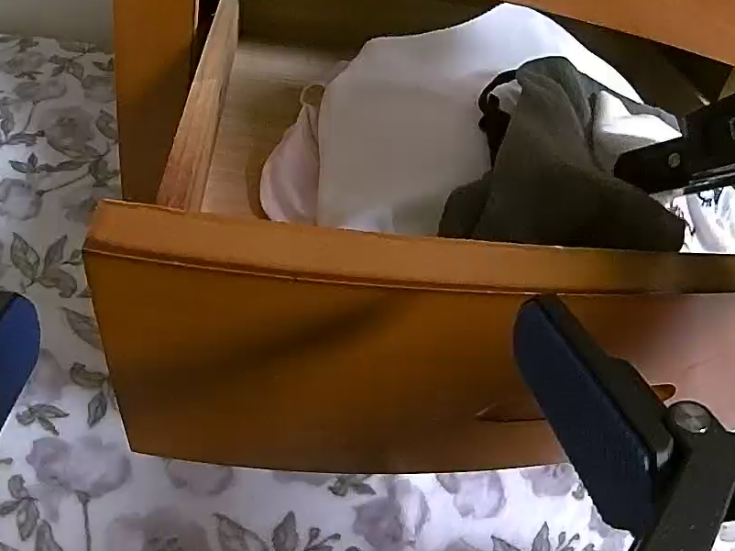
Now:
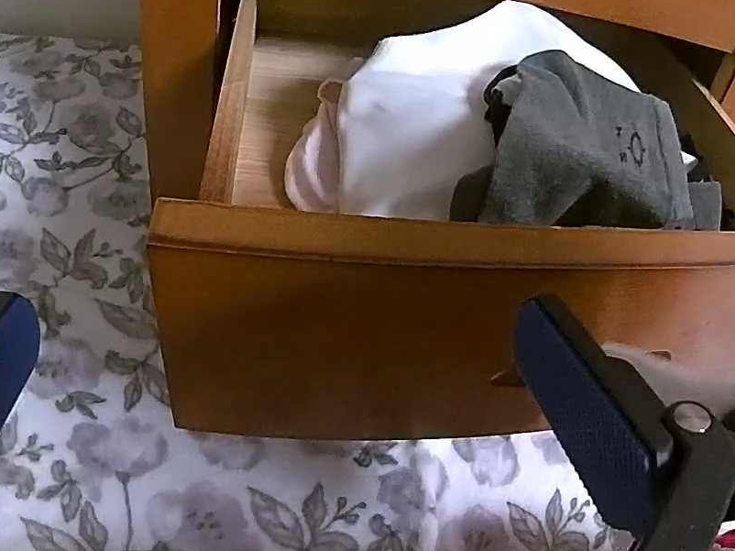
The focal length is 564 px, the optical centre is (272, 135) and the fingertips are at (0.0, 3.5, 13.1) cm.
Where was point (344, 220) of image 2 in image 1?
[314, 232]
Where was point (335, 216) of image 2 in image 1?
[307, 228]
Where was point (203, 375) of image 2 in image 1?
[158, 394]
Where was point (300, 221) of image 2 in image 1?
[261, 231]
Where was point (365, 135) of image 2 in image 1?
[347, 142]
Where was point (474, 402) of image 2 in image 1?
[458, 437]
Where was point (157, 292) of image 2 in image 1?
[98, 304]
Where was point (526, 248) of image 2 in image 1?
[519, 270]
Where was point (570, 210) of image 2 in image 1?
[570, 228]
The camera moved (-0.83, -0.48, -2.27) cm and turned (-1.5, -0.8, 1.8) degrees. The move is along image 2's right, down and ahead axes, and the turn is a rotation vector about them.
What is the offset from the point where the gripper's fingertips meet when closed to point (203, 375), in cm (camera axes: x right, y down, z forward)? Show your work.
Match in image 1: (158, 394)
Lens distortion: too large to triangulate
Estimated depth ≈ 20.9 cm
Right of the camera ≈ -2.7 cm
Down from the camera ≈ 9.5 cm
From the fingertips = (right, down, depth) - fingertips = (-2.7, 9.5, 20.9) - (0.0, 3.5, 13.1) = (-2.7, 6.0, 7.8) cm
Between the fingers? no
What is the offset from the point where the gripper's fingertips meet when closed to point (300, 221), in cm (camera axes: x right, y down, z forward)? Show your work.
Match in image 1: (261, 231)
Lens distortion: small
With the camera's turn undone = (261, 231) rotated by (1.5, 0.8, -1.8) degrees = (272, 216)
Shift in x = 272 - 300 = -28 px
Pixels from centre = 272 - 272 = 0 px
Depth = (focal length · move right - pixels from centre · move ahead) / shift = (564 · (-0.83) - 0 · (-2.27)) / (-28) = (-468.12 - 0) / (-28) = -468.12 / (-28) = 16.7 cm
Right of the camera = (x - centre x) · depth / focal length = (300 - 272) · 16.7 / 564 = 0.8 cm
Down from the camera = (y - centre y) · depth / focal length = (221 - 135) · 16.7 / 564 = 2.5 cm
From the fingertips = (right, down, depth) - fingertips = (0.8, 2.5, 16.7) - (0.0, 3.5, 13.1) = (0.8, -1.0, 3.6) cm
Between the fingers? no
